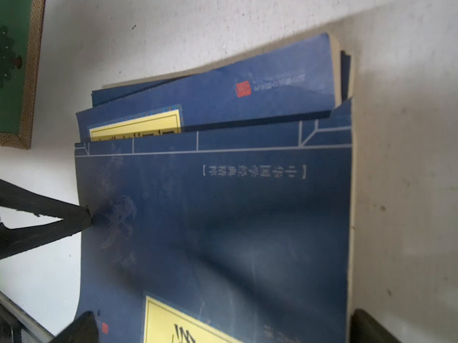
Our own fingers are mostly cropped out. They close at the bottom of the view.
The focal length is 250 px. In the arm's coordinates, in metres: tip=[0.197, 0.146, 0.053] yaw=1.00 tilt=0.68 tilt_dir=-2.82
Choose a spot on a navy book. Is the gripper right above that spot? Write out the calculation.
Navy book: at (215, 244)
Going straight down, the gripper lands at: (247, 298)
Gap right in the image ≈ -0.018 m
Gap up in the image ≈ 0.022 m
Image right, in the arm's axes = (cos(yaw), sin(yaw)) = (cos(1.00), sin(1.00)) = (0.540, 0.841)
Image up, in the arm's axes = (-sin(yaw), cos(yaw)) = (-0.841, 0.540)
Move = gap right × image right + gap up × image up = -0.018 × (0.540, 0.841) + 0.022 × (-0.841, 0.540) = (-0.028, -0.003) m
Target = tip + move = (0.197, 0.146) + (-0.028, -0.003) = (0.169, 0.143) m
Distance to move = √((-0.028)² + (-0.003)²) = 0.028 m
Lined up (within 0.02 m)? 0.028 ≥ 0.02, so no
